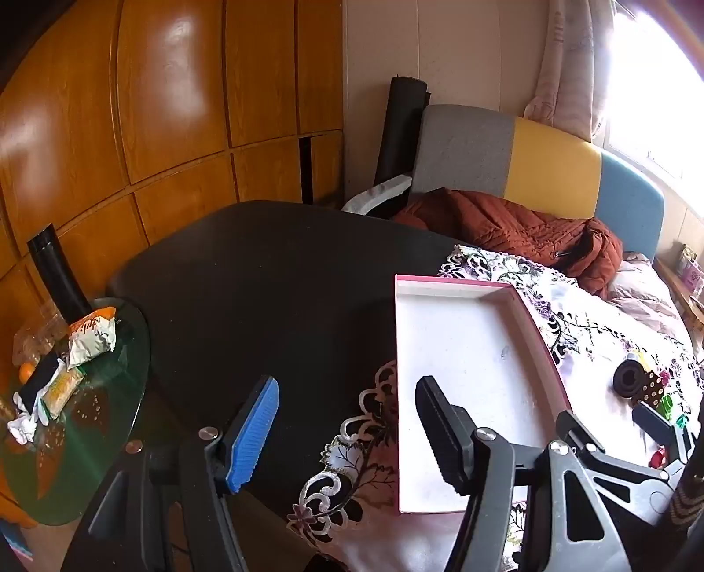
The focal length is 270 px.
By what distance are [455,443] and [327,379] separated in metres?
0.219

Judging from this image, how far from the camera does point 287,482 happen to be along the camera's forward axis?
0.196m

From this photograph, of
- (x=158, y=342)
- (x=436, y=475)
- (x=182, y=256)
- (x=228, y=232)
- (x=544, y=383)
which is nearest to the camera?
(x=436, y=475)

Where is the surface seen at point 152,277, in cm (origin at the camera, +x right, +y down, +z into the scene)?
(-40.1, -6.2, 45.4)

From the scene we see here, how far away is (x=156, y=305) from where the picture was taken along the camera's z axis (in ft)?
1.271

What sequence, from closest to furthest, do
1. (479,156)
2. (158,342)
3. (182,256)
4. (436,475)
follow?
(436,475) < (158,342) < (182,256) < (479,156)

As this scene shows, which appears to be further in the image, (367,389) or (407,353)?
(407,353)

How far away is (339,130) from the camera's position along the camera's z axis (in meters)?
1.238

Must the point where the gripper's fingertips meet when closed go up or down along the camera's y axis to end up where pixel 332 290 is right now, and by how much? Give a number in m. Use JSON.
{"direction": "up", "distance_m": 0.060}

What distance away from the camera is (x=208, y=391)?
0.266 metres

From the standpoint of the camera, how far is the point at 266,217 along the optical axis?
638 mm

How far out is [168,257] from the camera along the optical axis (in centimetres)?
51.5

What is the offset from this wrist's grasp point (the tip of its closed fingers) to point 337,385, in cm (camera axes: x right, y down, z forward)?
(-0.8, 4.6, 14.4)

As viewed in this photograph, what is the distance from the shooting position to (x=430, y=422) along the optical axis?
0.092 metres

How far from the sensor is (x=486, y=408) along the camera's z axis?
238mm

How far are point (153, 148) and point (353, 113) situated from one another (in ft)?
3.519

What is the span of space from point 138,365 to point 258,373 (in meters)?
0.196

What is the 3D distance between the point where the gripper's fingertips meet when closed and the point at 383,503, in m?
0.137

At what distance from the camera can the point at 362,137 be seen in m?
1.258

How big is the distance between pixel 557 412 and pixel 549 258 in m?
0.538

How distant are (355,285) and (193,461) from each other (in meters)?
0.364

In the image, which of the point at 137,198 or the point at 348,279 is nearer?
the point at 348,279

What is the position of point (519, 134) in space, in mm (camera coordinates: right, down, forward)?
(642, -637, 691)

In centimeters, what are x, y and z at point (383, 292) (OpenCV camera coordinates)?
(5.4, -2.2, 39.3)

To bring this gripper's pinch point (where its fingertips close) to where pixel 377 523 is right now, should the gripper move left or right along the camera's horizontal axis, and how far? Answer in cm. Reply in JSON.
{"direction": "right", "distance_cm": 2.5}

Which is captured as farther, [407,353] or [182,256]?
[182,256]

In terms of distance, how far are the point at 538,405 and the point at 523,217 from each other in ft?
2.361
